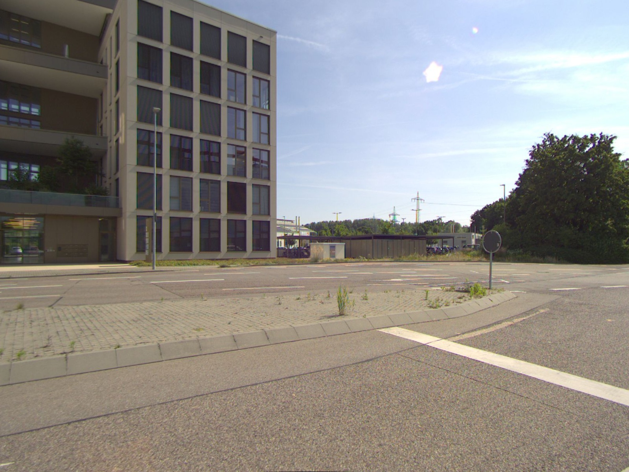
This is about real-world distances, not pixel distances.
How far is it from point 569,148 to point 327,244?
28926 mm

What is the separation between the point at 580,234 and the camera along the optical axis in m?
40.1

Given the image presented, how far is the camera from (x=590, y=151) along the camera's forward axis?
142 ft

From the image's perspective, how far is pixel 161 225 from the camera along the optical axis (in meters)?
33.4

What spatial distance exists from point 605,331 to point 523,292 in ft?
15.8

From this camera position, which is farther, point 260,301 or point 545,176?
point 545,176

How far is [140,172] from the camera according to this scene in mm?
32526

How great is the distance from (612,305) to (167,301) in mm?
9362

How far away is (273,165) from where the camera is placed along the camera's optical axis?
40.4m

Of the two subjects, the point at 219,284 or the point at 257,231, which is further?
the point at 257,231

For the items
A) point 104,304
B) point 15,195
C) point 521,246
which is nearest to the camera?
point 104,304

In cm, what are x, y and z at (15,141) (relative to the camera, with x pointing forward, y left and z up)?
(3745, 2917, 880)

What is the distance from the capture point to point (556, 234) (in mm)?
41891

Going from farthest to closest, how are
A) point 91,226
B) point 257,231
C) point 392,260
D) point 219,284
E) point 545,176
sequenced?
point 545,176
point 257,231
point 91,226
point 392,260
point 219,284

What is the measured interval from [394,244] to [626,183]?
89.0 ft

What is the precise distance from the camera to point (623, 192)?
43.3 metres

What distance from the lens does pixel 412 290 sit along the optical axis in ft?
31.3

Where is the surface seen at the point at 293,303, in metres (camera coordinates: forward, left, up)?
(7.67, 0.43, -1.28)

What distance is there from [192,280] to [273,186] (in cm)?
2687

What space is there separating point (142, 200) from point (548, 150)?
47159mm

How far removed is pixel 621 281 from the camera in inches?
570

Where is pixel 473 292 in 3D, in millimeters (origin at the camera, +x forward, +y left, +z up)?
(9721, -3985, -1349)

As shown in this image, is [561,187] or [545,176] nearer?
[561,187]
